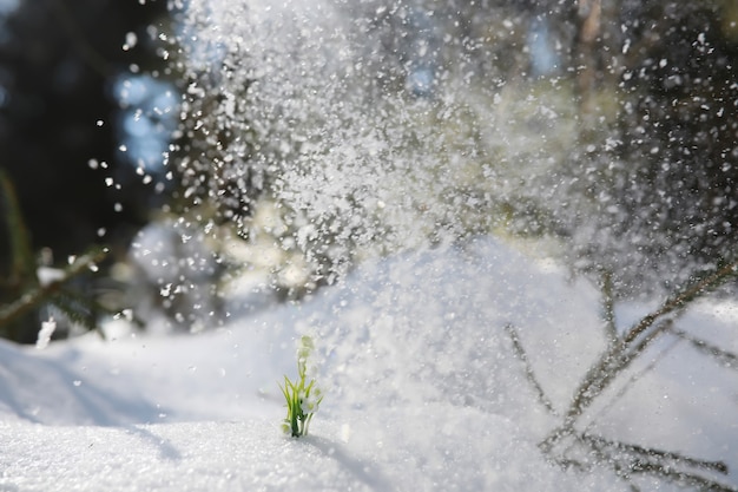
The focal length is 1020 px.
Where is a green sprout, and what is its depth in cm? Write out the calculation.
Position in the image: (301, 394)
Edges: (296, 437), (305, 335)
Apparent size = √((305 - 296)² + (437 - 335)²) = 102 px
Actual size ≈ 10.4 cm
Depth = focal length × actual size / apparent size = 1020 × 10.4 / 102 = 104.0 cm
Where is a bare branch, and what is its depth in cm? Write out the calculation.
Position in the image: (529, 369)
Edges: (507, 323), (555, 415)
Apparent size = √((555 - 507)² + (415 - 323)²) = 104 px
Actual size ≈ 12.7 cm
Depth = focal length × actual size / apparent size = 1020 × 12.7 / 104 = 124.6 cm
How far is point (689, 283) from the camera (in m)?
1.290
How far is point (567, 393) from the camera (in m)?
1.199
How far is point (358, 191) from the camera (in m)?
1.546
